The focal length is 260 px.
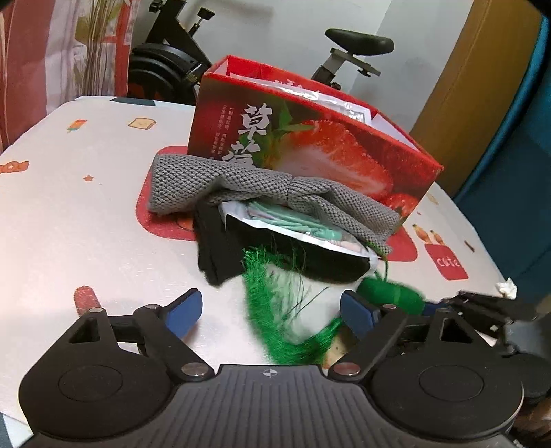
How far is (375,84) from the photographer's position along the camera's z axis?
0.882 metres

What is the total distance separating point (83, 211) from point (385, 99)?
1.000m

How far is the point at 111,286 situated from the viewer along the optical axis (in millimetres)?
167

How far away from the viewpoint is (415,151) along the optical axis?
0.261 m

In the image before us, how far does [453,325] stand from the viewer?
7.3cm

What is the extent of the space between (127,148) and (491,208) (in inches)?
31.42

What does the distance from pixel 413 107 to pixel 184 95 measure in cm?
75.8

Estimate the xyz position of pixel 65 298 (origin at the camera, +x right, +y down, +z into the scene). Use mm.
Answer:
(-154, 51, 143)

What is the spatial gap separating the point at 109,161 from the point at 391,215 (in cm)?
35.4

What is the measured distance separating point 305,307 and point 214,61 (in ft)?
3.609

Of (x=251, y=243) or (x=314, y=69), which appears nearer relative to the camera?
(x=251, y=243)

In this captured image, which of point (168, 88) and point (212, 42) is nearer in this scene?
point (168, 88)

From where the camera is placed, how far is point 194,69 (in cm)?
70.0

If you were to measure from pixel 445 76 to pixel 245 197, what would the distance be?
73.7cm

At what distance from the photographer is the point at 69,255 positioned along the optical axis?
168mm

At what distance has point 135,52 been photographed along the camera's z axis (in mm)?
614

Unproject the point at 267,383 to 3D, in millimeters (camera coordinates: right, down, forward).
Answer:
(-1, 36, 54)

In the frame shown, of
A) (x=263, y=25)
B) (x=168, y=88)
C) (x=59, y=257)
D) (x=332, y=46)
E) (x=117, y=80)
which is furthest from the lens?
(x=332, y=46)

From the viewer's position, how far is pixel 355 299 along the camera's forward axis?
0.411ft

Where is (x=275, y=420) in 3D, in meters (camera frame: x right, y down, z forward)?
(0.001, 0.038, 0.042)

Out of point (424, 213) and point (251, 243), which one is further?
point (424, 213)

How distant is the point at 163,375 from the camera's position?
5.3 centimetres

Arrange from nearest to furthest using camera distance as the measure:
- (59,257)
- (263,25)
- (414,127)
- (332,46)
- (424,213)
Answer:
(59,257) < (424,213) < (414,127) < (263,25) < (332,46)
